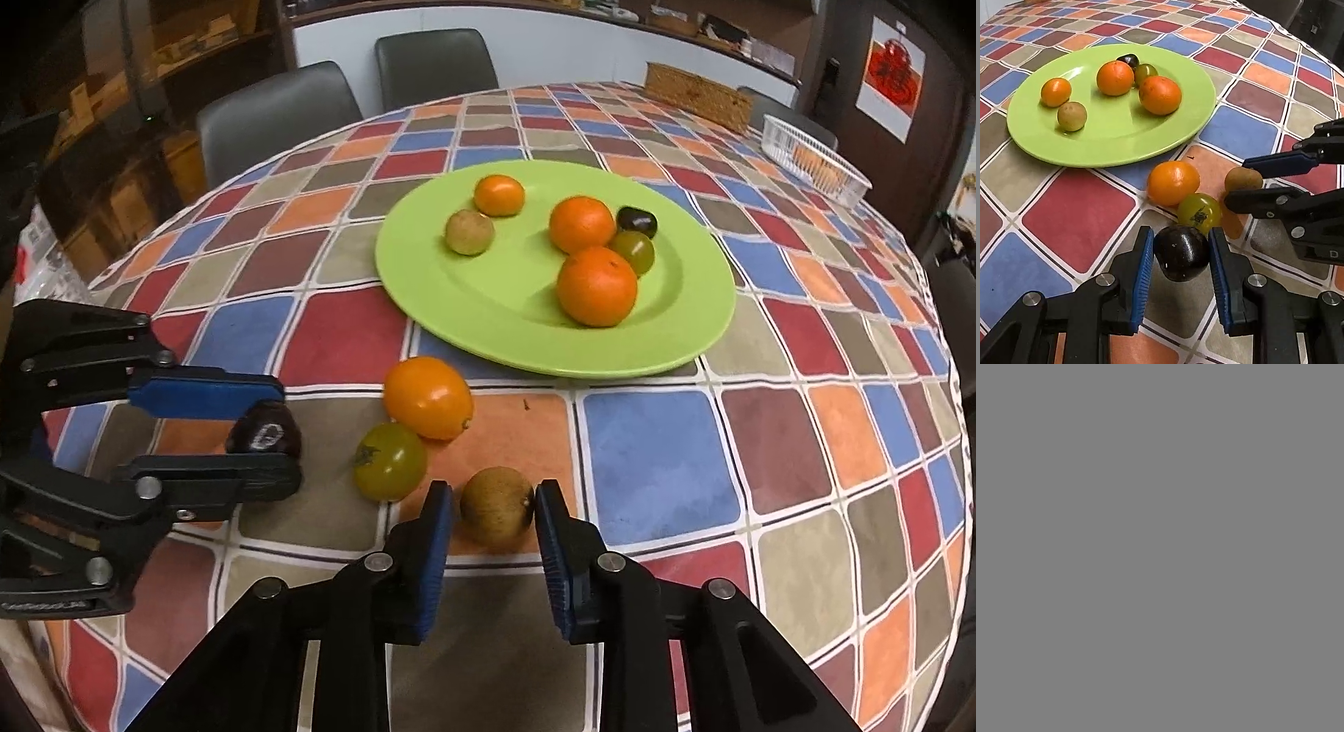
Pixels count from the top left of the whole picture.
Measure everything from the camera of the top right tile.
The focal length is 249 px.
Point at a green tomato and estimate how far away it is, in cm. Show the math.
Pixel: (1199, 214)
Endpoints: (1180, 203), (1220, 221)
Apparent size = √((1220 - 1180)² + (221 - 203)²) = 44 px
Physical size ≈ 2.9 cm
Distance from the camera = focal length · physical size / apparent size = 249 · 2.9 / 44 = 16.4 cm
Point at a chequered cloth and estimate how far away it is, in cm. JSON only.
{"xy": [1070, 211], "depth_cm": 16.8}
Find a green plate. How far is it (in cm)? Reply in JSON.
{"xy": [1110, 146], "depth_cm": 19.2}
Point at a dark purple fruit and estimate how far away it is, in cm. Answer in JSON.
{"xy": [1181, 254], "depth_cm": 10.9}
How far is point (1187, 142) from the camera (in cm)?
22.4
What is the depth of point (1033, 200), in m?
0.169
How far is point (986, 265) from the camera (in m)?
0.129
